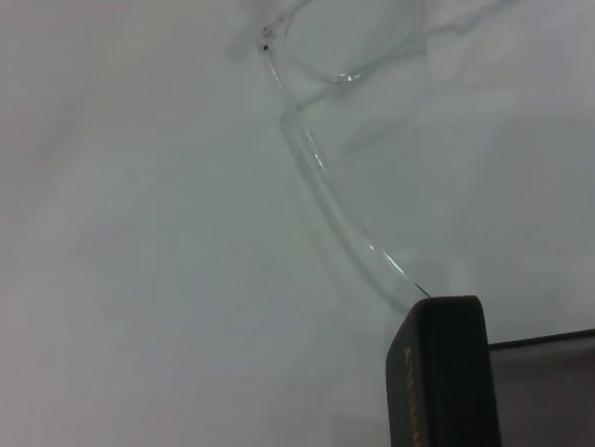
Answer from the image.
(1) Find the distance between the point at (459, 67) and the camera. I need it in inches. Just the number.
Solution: 14.0
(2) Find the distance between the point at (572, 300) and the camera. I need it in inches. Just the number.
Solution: 12.9
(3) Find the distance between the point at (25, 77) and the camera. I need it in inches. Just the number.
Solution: 17.7
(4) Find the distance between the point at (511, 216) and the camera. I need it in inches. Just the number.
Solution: 13.2
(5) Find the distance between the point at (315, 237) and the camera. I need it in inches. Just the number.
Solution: 13.9
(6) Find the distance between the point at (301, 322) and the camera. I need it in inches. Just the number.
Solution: 13.6
